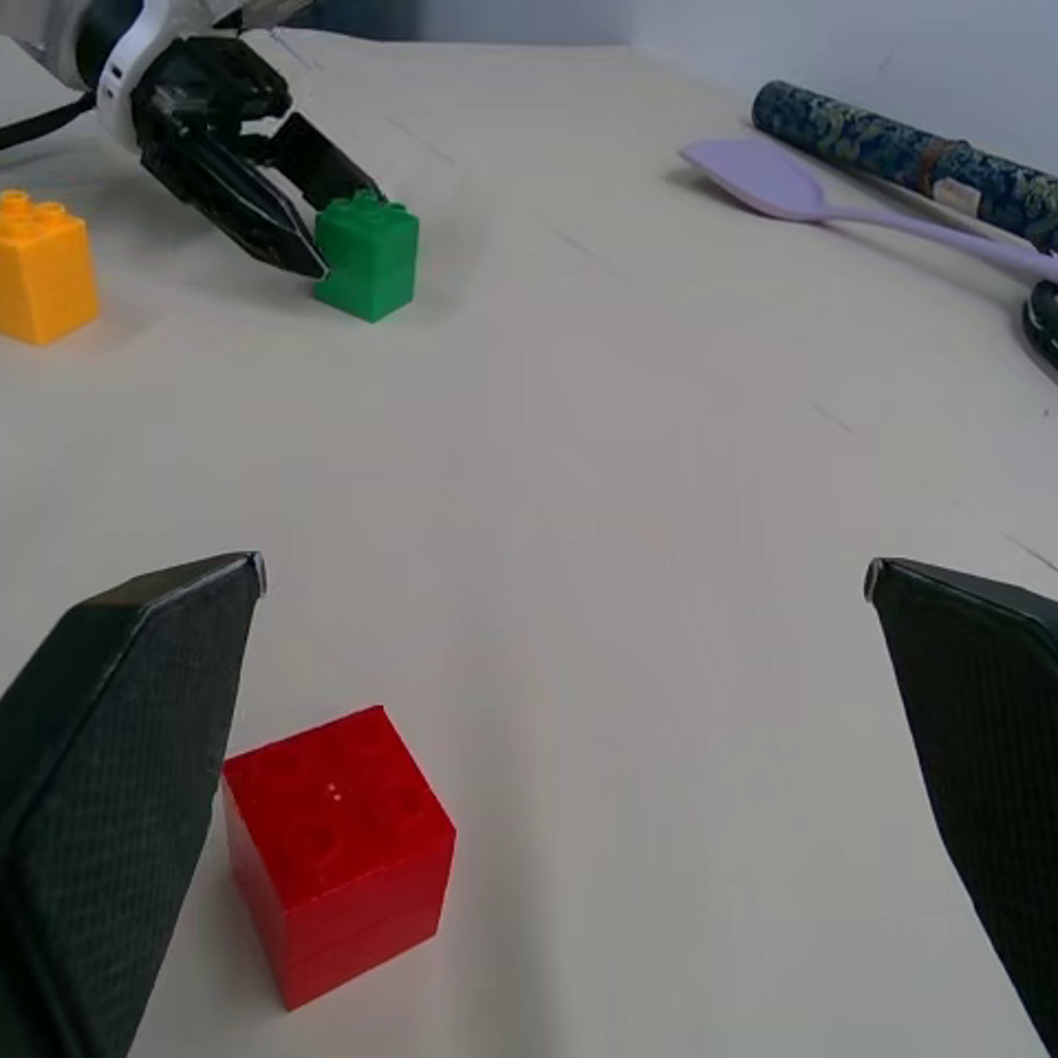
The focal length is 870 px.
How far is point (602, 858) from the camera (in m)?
0.18
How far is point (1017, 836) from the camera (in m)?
0.07
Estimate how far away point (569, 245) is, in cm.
45.0
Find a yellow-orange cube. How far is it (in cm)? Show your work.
Position in the image: (23, 252)
Edge pixels: (7, 190), (44, 342)
Size in the image = √((44 - 7)² + (342 - 190)²) = 156 px
Real size ≈ 4.9 cm
Distance = focal length × real size / size in the image = 870 × 4.9 / 156 = 27.3 cm
